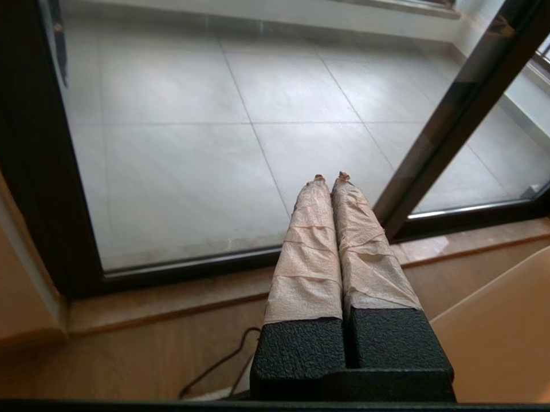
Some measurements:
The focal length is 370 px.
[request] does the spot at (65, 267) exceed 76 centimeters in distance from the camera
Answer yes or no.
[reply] yes
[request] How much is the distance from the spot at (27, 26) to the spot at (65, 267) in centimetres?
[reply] About 66.6 centimeters.
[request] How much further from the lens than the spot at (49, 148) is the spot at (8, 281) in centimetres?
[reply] The spot at (8, 281) sits 12.6 centimeters further back.
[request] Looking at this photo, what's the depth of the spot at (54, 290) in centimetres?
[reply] I'd say 106.7 centimeters.
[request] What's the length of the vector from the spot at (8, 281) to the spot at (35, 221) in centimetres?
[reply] It comes to 14.4 centimeters.
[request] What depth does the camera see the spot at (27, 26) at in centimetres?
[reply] 54.1 centimeters, roughly.
